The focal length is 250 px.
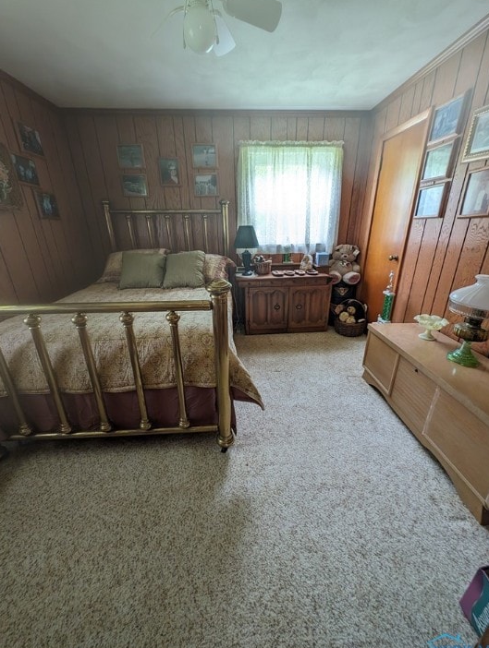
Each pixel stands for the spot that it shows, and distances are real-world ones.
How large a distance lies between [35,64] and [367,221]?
3.29 metres

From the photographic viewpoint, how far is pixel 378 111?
262 cm

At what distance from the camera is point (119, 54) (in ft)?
5.94

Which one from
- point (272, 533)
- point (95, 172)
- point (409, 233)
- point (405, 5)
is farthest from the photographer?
point (95, 172)

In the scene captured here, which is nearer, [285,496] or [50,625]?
[50,625]

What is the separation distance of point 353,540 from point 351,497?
0.20m

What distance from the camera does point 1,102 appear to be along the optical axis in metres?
2.03

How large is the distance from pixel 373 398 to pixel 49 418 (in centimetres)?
215

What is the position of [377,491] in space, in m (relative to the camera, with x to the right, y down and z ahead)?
(0.68, 0.85, 1.29)

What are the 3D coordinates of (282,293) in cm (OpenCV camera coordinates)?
(44, -36, 289)

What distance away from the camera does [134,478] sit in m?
1.39

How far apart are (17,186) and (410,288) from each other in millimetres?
3539

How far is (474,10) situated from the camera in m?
1.40

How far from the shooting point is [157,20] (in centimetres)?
150

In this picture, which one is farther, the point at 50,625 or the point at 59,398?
the point at 59,398

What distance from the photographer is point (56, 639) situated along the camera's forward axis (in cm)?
88

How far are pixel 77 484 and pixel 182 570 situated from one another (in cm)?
72

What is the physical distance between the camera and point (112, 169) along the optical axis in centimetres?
288

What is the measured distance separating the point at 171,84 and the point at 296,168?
56.8 inches

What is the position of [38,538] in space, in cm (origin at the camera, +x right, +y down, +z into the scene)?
(-89, 92, 114)

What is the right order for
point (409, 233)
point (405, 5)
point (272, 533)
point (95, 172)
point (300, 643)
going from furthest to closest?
point (95, 172), point (409, 233), point (405, 5), point (272, 533), point (300, 643)

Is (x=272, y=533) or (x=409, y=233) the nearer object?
(x=272, y=533)

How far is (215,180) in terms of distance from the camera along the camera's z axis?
2935 mm
